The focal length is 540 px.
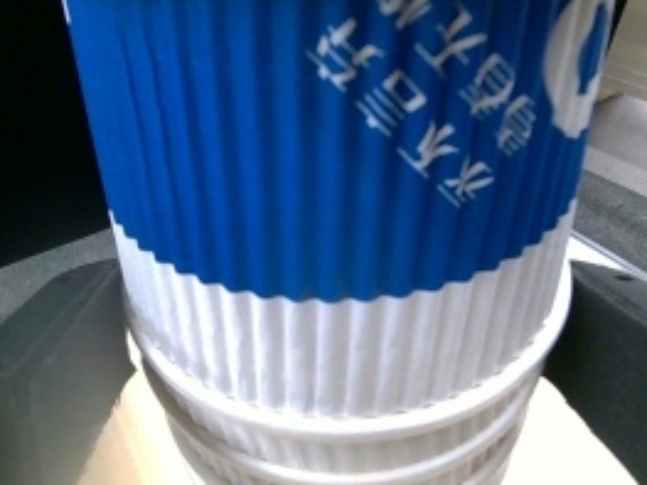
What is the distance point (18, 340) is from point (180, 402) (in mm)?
22

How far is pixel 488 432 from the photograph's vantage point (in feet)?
0.23

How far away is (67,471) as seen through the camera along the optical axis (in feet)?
0.23

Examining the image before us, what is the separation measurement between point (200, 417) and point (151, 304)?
0.02 metres

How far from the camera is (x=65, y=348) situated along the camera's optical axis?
0.07 metres

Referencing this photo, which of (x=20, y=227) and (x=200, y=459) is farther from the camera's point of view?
(x=20, y=227)

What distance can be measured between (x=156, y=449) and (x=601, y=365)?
33.9 centimetres

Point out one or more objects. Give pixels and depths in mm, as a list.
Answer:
- blue cup (321,119): 43 mm

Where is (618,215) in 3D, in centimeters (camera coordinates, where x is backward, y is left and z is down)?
(-157.3, -83.4, -7.6)

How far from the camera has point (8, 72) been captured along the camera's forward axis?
1066 millimetres

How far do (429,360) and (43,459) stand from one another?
0.158 feet

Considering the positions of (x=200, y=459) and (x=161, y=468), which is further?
(x=161, y=468)

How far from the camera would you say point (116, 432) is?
36.9 centimetres

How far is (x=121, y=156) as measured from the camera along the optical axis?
2.13 inches

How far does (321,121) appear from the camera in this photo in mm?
43

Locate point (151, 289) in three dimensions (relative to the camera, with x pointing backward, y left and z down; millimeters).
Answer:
(-62, 21, 6)

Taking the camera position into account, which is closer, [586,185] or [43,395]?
[43,395]

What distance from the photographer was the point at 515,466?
0.34 m
